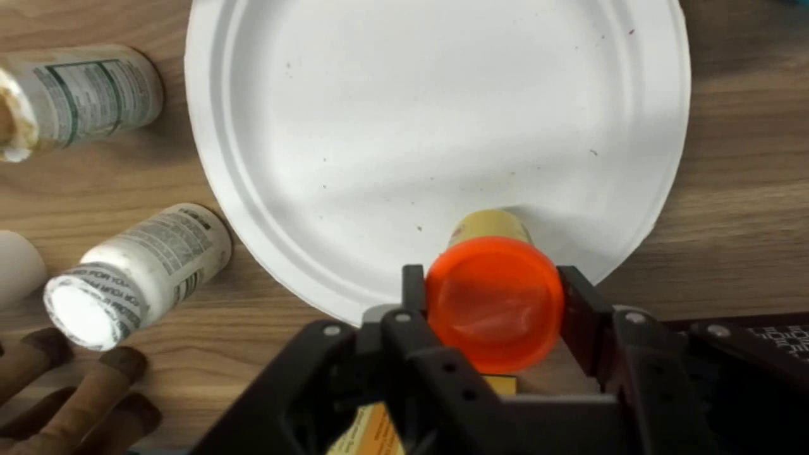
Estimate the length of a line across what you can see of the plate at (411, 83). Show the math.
True size ≈ 21.6 cm
Edge pixels: (201, 162), (679, 162)
Size in the image = 679 - 201 = 478 px
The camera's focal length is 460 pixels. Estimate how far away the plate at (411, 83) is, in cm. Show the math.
Distance from the camera = focal length × true size / size in the image = 460 × 21.6 / 478 = 20.8 cm
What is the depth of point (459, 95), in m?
0.207
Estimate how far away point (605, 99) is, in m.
0.190
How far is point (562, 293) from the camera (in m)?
0.154
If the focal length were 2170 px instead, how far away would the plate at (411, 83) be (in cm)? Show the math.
Distance from the camera = focal length × true size / size in the image = 2170 × 21.6 / 478 = 98.1 cm
